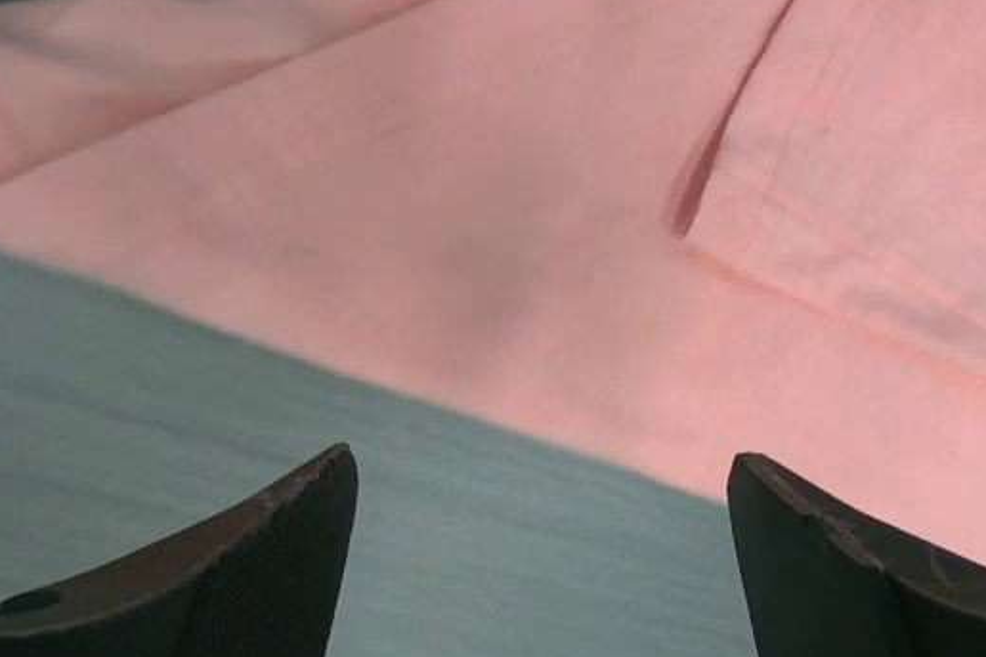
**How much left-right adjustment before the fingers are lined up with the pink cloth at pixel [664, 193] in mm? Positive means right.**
34

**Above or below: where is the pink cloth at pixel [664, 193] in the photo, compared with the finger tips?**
above

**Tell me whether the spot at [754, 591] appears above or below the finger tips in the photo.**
below

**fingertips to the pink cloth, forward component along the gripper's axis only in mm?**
104

